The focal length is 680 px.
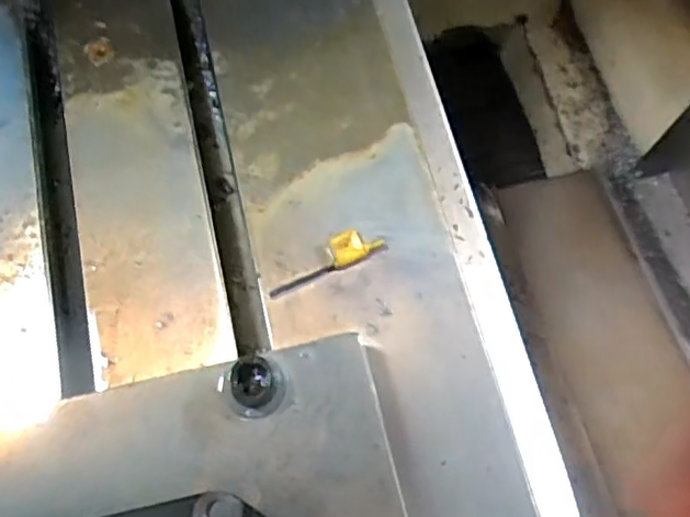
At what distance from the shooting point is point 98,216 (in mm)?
409

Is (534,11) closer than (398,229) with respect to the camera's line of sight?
No

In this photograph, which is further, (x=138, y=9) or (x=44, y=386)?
(x=138, y=9)

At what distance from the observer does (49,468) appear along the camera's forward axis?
0.333m

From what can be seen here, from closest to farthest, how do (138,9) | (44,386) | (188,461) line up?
(188,461) → (44,386) → (138,9)

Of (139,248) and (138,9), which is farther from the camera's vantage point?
(138,9)

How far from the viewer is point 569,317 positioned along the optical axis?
74.4cm

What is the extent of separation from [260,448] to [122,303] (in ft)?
0.405

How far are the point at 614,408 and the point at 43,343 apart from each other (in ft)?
1.811

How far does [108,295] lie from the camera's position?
15.49 inches

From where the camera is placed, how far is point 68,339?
38.6cm

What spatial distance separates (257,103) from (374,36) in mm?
94

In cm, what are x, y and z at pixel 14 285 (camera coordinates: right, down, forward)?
(-19.4, 1.6, 39.8)

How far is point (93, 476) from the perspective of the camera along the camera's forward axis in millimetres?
333

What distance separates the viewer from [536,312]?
2.430 ft

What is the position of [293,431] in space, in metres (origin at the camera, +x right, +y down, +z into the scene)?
(-0.026, 0.087, 0.340)

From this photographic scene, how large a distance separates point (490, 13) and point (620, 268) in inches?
20.27

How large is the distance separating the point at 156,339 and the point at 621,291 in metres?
0.559

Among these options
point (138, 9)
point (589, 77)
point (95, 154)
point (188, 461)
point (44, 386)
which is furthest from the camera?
point (589, 77)

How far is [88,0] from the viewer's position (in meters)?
0.463

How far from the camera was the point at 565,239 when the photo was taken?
787 millimetres

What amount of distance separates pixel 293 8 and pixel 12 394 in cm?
30.4

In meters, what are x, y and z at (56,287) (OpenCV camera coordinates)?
(-0.169, 0.017, 0.397)
